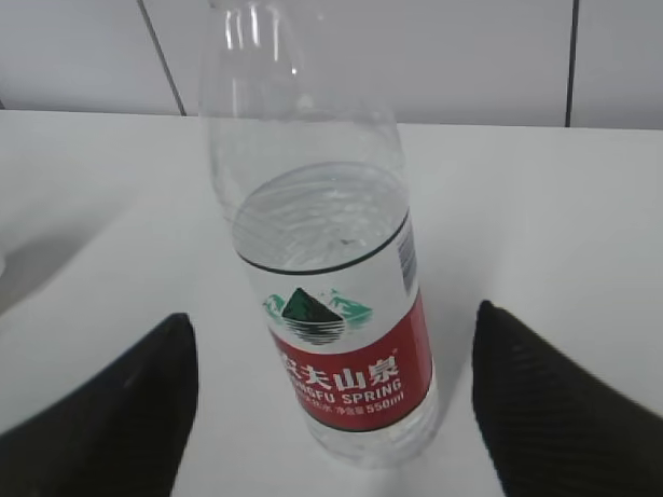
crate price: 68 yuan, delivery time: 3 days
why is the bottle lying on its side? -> it isn't on its side, it's standing upright.
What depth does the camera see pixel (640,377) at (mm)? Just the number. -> 248
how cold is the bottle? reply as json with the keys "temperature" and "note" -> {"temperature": null, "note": "can't tell the temperature from a photo"}
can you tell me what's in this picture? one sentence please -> a clear plastic nongfu spring bottle with a red and white label stands on a white surface, with two dark, blurry gripper fingers at the lower corners.
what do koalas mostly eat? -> koalas mostly eat eucalyptus leaves.
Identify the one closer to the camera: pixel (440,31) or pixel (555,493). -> pixel (555,493)
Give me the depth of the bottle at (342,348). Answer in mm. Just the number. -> 185
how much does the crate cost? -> 68 yuan
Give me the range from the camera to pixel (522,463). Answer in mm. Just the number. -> 96
